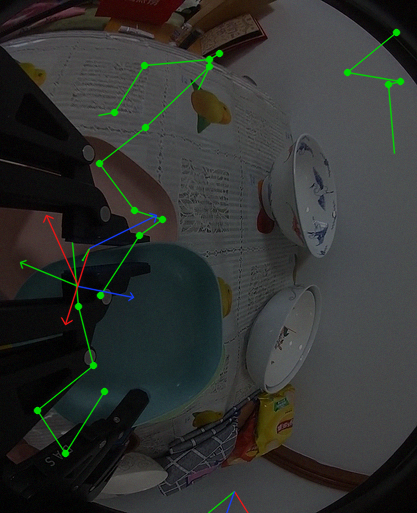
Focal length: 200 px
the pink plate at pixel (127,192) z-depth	156 millimeters
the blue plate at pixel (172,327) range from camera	149 millimeters
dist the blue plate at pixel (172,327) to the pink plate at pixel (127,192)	117 millimeters
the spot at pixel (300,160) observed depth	261 millimeters
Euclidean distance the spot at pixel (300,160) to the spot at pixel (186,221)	225 millimeters
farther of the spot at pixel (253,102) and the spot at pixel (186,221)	The spot at pixel (253,102)
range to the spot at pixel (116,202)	153 millimeters
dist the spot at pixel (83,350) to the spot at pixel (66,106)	197 millimeters
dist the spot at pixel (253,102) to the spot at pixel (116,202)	285 millimeters
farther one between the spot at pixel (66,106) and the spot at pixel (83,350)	The spot at pixel (66,106)
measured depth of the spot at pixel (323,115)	257 millimeters
